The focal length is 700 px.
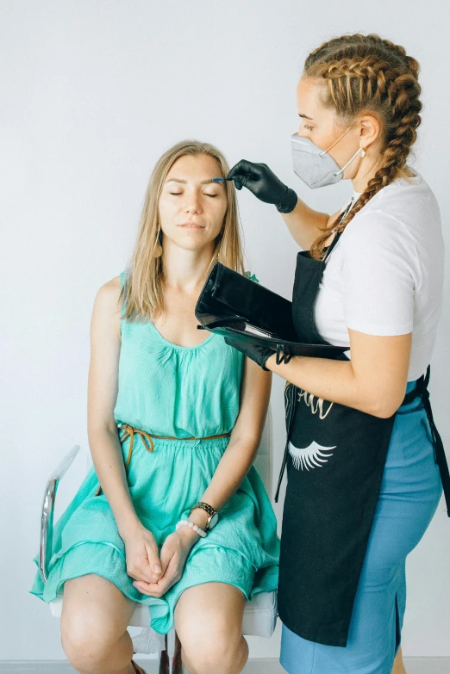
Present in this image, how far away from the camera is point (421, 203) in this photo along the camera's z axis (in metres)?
1.15

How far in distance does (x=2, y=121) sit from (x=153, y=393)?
0.92m

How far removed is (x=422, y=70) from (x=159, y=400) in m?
1.22

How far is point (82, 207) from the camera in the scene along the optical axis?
197cm

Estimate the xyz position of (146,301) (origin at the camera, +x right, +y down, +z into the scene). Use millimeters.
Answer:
(-184, -82, 1633)

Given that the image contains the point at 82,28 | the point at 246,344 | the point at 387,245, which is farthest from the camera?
the point at 82,28

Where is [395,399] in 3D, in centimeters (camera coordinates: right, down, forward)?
(27, 10, 112)

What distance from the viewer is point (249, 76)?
194cm

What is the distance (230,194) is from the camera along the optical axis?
5.45 ft

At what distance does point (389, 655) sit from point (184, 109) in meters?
1.44

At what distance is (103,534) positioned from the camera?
145 cm

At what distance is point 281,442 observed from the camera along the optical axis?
7.02ft

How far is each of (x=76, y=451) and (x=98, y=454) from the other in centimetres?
11

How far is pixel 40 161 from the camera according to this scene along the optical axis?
195cm

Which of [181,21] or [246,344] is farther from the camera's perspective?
[181,21]

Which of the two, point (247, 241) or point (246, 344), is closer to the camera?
point (246, 344)

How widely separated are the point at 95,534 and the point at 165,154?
0.87m

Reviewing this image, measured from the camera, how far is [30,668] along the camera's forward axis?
2.19m

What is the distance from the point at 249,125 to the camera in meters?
1.95

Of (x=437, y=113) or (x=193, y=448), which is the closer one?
(x=193, y=448)

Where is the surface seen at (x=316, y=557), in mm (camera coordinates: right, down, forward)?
(165, 396, 1259)

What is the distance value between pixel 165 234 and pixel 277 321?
0.38 m

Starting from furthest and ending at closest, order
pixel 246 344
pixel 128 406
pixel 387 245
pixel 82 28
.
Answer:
pixel 82 28
pixel 128 406
pixel 246 344
pixel 387 245
